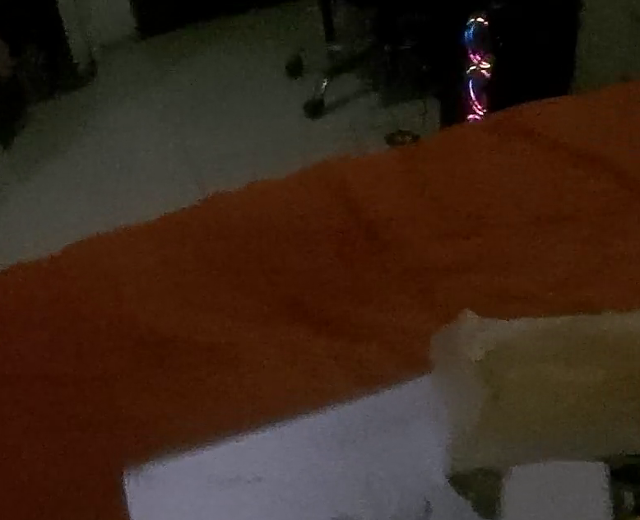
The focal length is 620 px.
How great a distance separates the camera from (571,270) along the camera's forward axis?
49.3 cm

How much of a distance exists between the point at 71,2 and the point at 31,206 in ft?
3.748

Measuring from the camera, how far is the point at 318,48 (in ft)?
6.949

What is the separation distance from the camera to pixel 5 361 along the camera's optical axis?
1.527ft

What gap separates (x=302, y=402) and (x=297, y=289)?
11.9cm

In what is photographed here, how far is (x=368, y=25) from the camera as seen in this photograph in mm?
1954

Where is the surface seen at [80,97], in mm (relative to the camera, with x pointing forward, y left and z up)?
(2197, 891, 661)

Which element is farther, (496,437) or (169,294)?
(169,294)

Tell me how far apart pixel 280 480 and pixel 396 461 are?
6.5cm

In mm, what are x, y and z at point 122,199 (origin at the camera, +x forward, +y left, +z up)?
(1538, 502, 170)

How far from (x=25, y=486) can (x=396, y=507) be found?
25.4cm

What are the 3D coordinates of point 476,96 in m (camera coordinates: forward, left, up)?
(1.305, -0.341, 0.371)

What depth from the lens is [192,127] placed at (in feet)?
5.914

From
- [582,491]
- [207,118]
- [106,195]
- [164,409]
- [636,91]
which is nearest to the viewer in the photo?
[582,491]

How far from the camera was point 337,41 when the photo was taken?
2039 mm

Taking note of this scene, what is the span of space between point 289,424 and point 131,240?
1.001 feet

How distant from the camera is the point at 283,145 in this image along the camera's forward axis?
5.358 feet

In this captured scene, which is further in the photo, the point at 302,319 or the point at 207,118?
the point at 207,118

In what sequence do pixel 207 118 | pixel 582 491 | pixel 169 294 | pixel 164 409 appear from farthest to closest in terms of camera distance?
1. pixel 207 118
2. pixel 169 294
3. pixel 164 409
4. pixel 582 491

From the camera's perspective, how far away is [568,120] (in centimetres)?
67.5

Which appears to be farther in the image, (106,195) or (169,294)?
(106,195)

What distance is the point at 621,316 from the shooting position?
291mm

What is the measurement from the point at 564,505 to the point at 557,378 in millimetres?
63
